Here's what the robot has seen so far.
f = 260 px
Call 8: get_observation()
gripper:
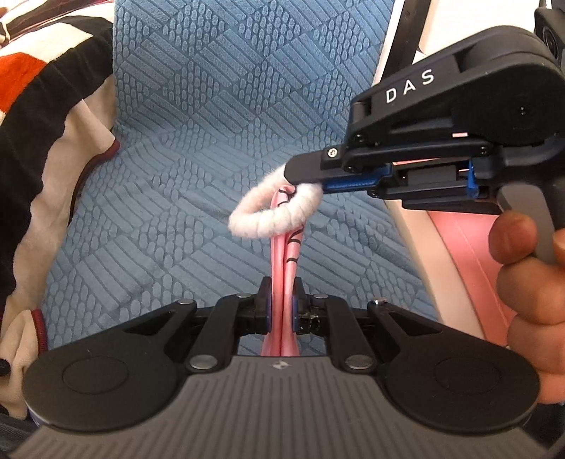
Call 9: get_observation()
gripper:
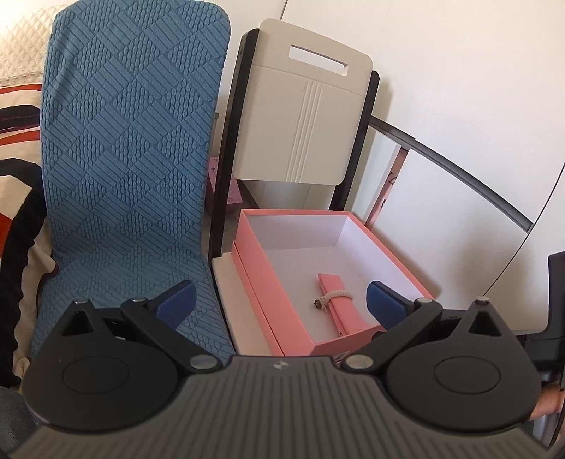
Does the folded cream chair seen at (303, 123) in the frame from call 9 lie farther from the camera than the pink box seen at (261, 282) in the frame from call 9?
Yes.

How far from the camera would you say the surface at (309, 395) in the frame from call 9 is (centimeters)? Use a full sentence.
The range from the camera to the surface at (309, 395) in the frame from call 9 is 4.7 cm.

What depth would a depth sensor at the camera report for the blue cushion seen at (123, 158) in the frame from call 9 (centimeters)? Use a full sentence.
The camera is separated from the blue cushion seen at (123, 158) in the frame from call 9 by 41.6 cm.

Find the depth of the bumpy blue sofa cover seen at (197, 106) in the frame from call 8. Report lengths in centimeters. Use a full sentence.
From the lens, the bumpy blue sofa cover seen at (197, 106) in the frame from call 8 is about 31.7 cm away.

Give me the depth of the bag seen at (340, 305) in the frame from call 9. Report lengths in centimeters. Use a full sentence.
Relative to the camera, the bag seen at (340, 305) in the frame from call 9 sits at a depth of 54.0 cm.

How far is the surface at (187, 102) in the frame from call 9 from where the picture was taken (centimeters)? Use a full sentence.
The estimated depth of the surface at (187, 102) in the frame from call 9 from the camera is 42.3 cm.

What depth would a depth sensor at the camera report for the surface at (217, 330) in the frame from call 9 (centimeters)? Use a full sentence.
The camera sees the surface at (217, 330) in the frame from call 9 at a depth of 41.6 cm.

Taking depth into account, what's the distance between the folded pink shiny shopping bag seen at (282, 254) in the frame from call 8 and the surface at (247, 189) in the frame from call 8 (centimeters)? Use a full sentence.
distance from the folded pink shiny shopping bag seen at (282, 254) in the frame from call 8 to the surface at (247, 189) in the frame from call 8 is roughly 16.6 cm

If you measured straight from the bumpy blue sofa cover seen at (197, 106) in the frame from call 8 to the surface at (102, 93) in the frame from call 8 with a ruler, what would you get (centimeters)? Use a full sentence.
The Euclidean distance from the bumpy blue sofa cover seen at (197, 106) in the frame from call 8 to the surface at (102, 93) in the frame from call 8 measures 14.0 cm.

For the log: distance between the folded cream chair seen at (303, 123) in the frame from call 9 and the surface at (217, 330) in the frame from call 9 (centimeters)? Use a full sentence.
Going straight from the folded cream chair seen at (303, 123) in the frame from call 9 to the surface at (217, 330) in the frame from call 9 covers 45.8 cm.

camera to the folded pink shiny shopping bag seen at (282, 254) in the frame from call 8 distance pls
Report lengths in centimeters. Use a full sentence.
The distance from the camera to the folded pink shiny shopping bag seen at (282, 254) in the frame from call 8 is 13.0 cm.

